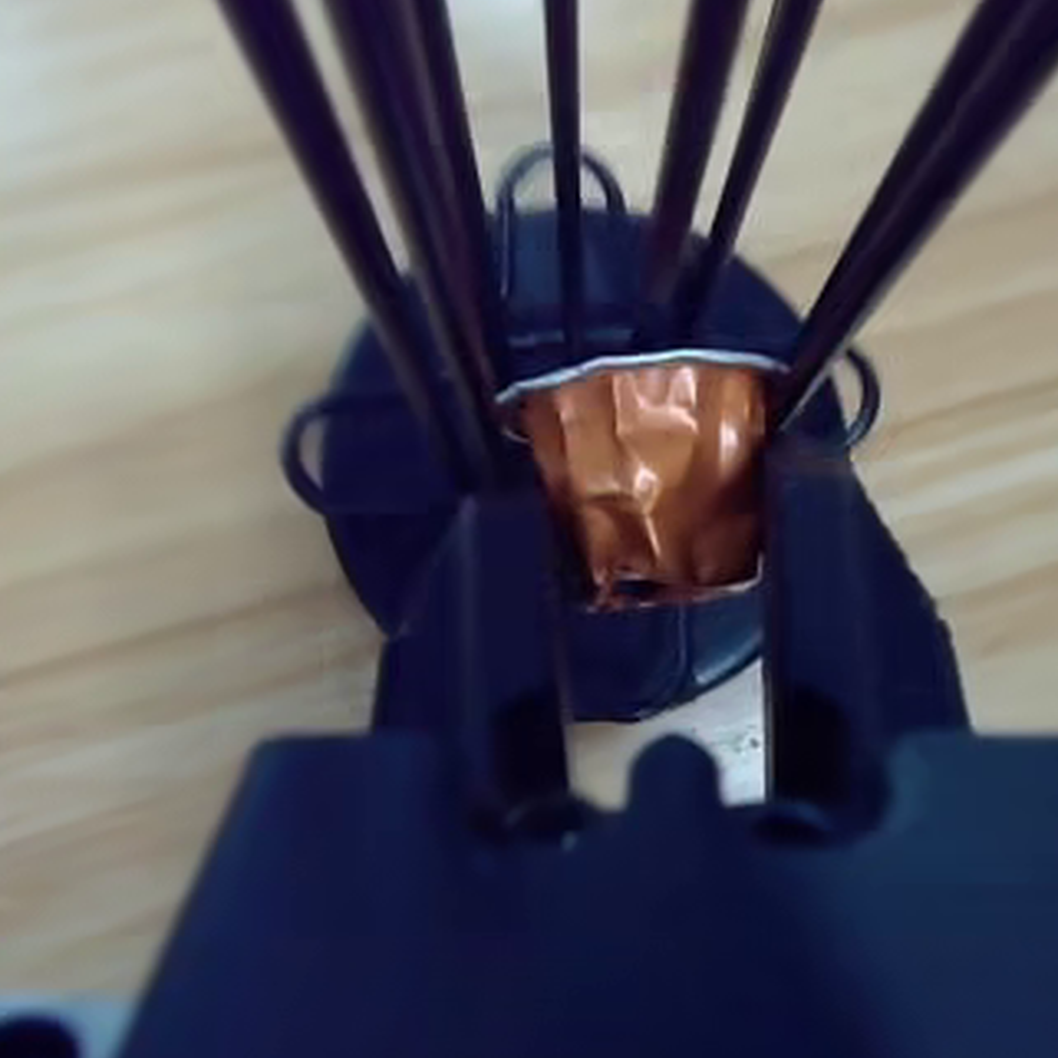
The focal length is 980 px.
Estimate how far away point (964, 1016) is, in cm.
4.6
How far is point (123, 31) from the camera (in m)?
0.224
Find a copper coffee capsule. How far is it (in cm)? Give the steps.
Pixel: (644, 443)
Edges: (640, 358), (660, 601)
Apparent span = √((660 - 640)² + (601 - 358)²) = 244 px
Real span ≈ 2.6 cm
Depth = focal length · real span / apparent span = 980 · 2.6 / 244 = 10.4 cm
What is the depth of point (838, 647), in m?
0.075
